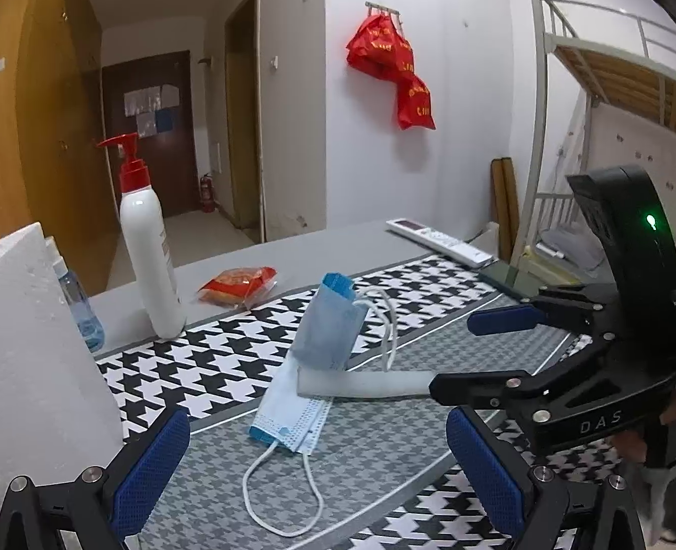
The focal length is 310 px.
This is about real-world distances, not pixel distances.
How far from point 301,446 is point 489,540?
0.14m

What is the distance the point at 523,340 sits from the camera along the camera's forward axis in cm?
28.1

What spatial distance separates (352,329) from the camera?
0.20 metres

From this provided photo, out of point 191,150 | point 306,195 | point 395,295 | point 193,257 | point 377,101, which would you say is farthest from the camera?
point 191,150

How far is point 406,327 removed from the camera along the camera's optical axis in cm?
29.7

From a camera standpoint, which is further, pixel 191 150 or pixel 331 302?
pixel 191 150

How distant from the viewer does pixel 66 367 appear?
0.12 metres

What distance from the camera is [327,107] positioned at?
1178mm

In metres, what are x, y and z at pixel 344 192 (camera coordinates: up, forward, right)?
(0.385, 1.399, 0.033)

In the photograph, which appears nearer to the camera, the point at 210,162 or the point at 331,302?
the point at 331,302

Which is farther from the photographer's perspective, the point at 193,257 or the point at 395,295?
the point at 193,257

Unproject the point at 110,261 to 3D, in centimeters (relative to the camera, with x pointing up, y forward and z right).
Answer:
(18.2, 213.1, -193.2)

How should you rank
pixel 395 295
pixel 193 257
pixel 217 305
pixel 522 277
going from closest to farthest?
pixel 217 305 → pixel 395 295 → pixel 522 277 → pixel 193 257

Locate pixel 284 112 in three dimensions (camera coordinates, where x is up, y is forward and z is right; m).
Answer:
(0.887, 1.487, -0.267)

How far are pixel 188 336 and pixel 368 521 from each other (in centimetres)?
23.2

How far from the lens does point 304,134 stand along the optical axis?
1387mm

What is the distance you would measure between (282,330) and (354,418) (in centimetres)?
11.9

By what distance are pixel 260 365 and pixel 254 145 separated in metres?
2.63

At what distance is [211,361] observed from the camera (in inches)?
9.63

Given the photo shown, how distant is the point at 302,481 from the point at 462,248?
39.0 centimetres

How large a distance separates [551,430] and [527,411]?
17mm

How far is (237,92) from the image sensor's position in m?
2.20

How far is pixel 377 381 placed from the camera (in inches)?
8.60
